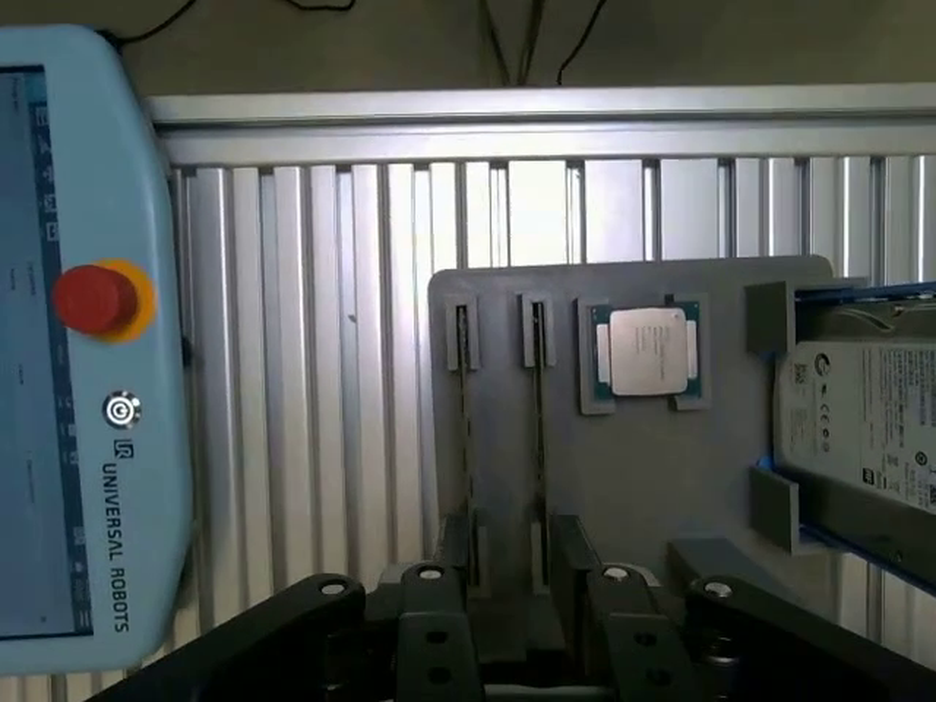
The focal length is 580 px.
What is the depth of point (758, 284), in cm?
27.9
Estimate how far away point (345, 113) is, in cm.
29.6
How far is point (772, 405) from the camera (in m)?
0.29
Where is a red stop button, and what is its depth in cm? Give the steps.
Location: (92, 296)
Edge pixels: (94, 265), (94, 334)
Span in the image = 334 - 265 = 69 px
Physical span ≈ 2.9 cm
Depth = focal length * physical span / span in the image = 580 * 2.9 / 69 = 24.4 cm
